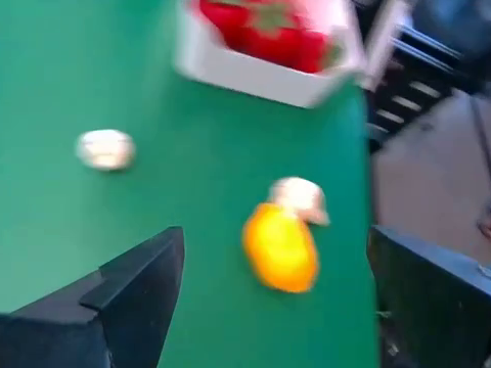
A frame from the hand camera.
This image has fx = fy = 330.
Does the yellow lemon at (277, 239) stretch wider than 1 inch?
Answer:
yes
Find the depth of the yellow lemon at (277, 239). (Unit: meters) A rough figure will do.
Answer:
0.28 meters
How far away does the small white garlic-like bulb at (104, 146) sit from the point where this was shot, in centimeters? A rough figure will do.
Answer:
28 centimeters
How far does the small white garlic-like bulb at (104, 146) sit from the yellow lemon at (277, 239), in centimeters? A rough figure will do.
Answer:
16 centimeters
